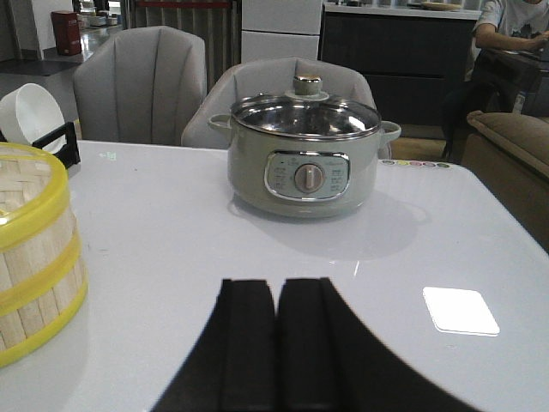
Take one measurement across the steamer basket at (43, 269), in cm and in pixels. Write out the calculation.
Physical span ≈ 20.1 cm
Edge pixels: (43, 151), (43, 343)
Apparent span = 343 - 151 = 192 px
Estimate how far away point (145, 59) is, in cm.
146.1
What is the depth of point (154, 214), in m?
0.651
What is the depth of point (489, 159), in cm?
150.5
